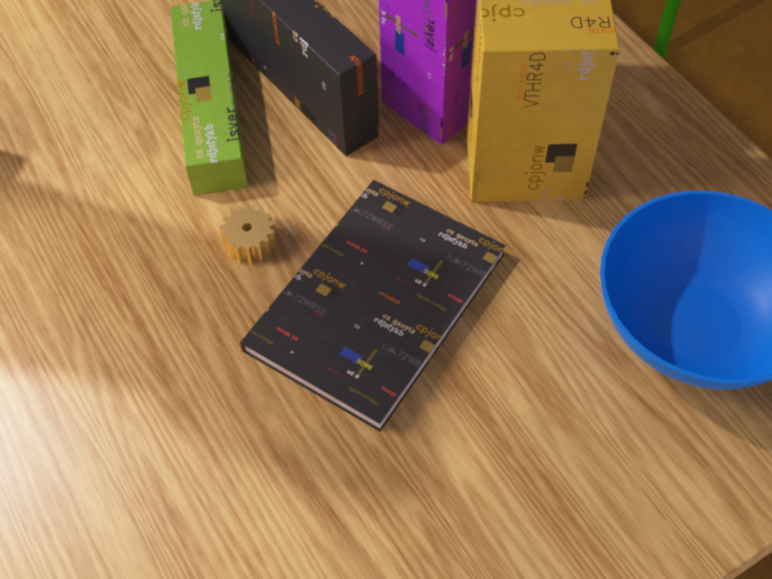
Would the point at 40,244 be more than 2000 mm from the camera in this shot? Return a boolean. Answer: false
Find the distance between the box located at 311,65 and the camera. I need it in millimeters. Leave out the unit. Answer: 812
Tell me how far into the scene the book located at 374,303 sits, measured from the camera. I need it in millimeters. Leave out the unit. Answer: 767
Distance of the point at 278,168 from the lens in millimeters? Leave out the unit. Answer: 855
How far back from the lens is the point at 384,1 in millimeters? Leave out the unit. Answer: 791
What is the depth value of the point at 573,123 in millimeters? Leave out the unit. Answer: 754
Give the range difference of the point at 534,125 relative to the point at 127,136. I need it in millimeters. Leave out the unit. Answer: -121
